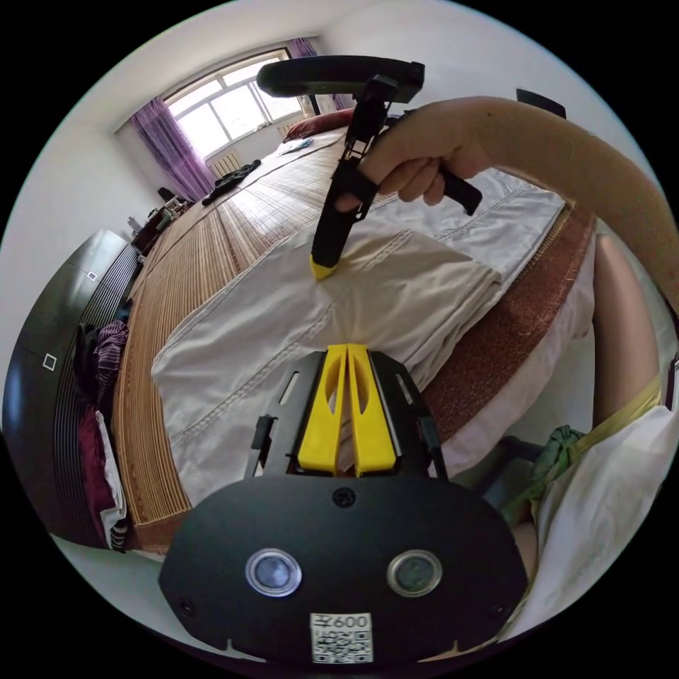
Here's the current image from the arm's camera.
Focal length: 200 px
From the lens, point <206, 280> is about 43.6 centimetres away.
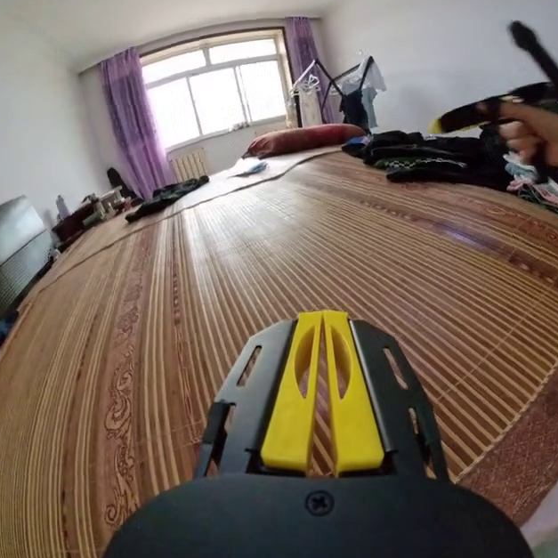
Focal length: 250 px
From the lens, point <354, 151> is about 100.0 centimetres away.
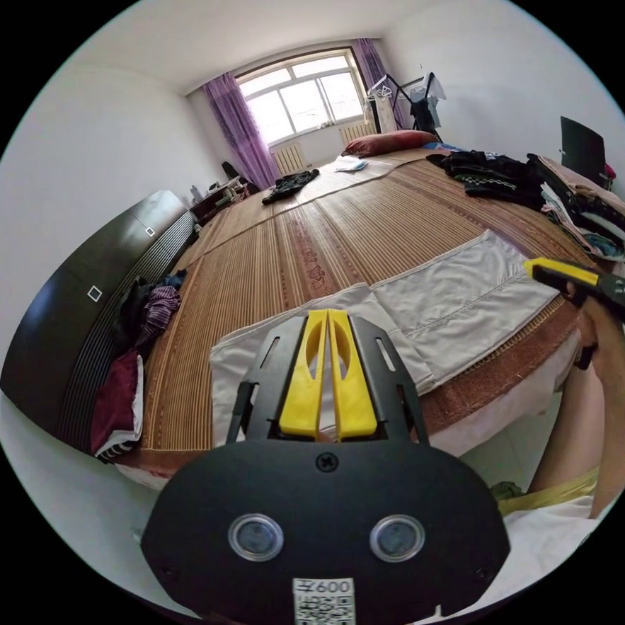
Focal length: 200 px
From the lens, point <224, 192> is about 213.6 centimetres away.
